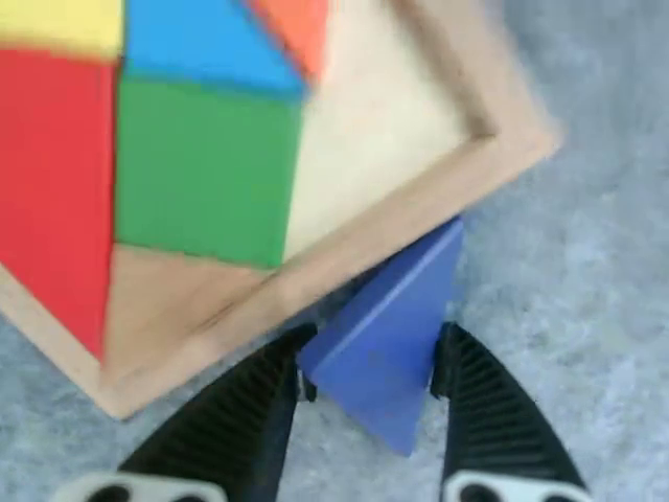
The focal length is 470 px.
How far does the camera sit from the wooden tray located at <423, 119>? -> Looks like 9.0 centimetres.
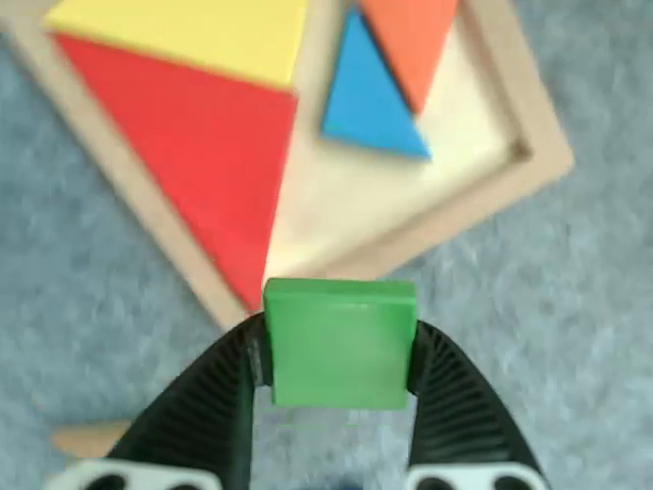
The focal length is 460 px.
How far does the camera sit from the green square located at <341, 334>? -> Looks like 11.2 centimetres.
